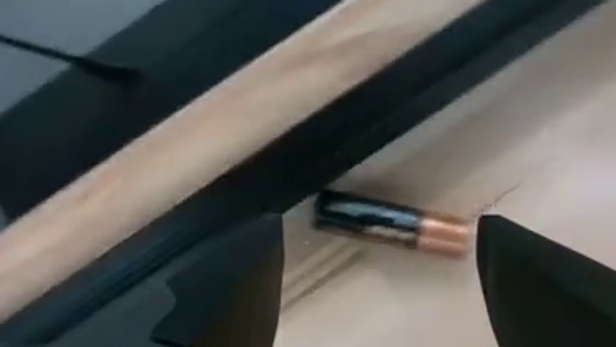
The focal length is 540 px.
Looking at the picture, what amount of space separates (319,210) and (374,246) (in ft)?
0.079

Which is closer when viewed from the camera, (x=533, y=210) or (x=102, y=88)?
(x=533, y=210)

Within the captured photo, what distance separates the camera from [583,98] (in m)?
0.166

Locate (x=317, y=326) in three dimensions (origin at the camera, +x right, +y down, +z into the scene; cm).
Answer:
(0.4, 5.0, 18.0)

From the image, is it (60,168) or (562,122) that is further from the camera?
(60,168)

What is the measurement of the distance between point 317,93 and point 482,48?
5.2cm

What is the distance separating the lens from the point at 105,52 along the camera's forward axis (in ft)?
1.748

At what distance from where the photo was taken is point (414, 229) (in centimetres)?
16.6

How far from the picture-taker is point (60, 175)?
1.813ft

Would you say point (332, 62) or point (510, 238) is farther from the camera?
point (332, 62)

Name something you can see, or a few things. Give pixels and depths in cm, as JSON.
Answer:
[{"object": "black frame rail", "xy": [470, 62], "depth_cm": 15.1}, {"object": "loose battery", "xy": [389, 226], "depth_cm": 16.6}]

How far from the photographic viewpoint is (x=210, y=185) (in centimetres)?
16.5

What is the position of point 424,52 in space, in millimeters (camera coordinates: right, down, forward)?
(34, -35, 152)

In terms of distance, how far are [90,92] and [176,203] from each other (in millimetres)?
425

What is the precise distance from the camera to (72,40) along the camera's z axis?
3.475ft

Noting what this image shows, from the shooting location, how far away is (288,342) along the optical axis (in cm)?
18.2

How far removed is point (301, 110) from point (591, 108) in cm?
9.3

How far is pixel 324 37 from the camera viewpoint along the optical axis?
0.566ft
